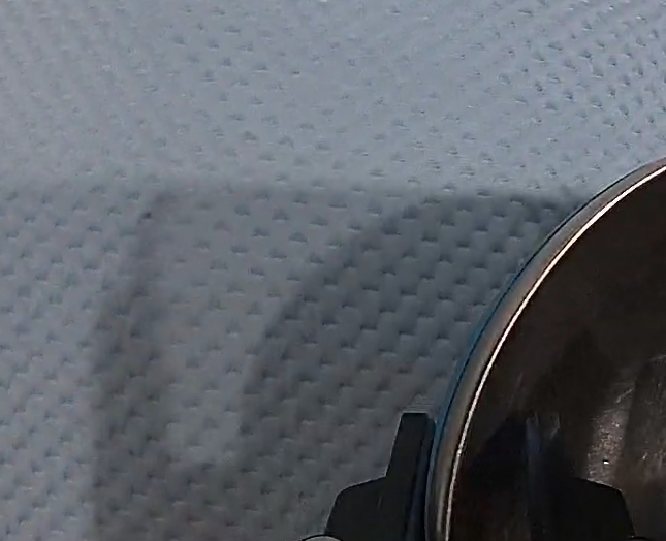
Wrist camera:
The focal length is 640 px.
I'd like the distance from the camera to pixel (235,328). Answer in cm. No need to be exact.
14
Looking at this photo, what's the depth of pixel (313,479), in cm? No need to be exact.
13
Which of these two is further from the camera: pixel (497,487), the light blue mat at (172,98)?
light blue mat at (172,98)
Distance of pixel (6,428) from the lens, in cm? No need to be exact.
13
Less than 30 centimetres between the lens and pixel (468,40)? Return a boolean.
true
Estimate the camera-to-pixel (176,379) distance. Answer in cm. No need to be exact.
13
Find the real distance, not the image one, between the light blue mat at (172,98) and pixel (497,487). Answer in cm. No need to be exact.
11
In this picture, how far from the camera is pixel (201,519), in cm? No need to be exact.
13
